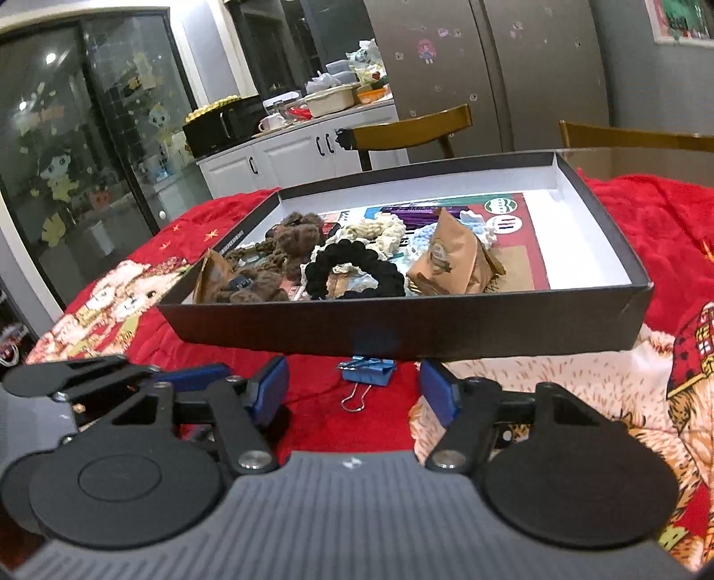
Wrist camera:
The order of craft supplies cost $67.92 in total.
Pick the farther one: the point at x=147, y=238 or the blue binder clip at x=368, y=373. The point at x=147, y=238 lies farther out.
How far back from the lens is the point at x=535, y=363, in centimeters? The camera is 14.4 cm from the point at x=535, y=363.
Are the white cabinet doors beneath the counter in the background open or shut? Shut
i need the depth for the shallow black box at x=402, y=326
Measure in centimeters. The shallow black box at x=402, y=326 sits about 16.3 cm away.
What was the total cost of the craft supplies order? The craft supplies order cost $67.92 in total.
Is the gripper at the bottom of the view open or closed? Open
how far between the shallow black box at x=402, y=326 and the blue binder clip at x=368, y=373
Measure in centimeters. Approximately 3.2 cm.
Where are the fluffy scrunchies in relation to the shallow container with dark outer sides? The fluffy scrunchies are inside the shallow container.
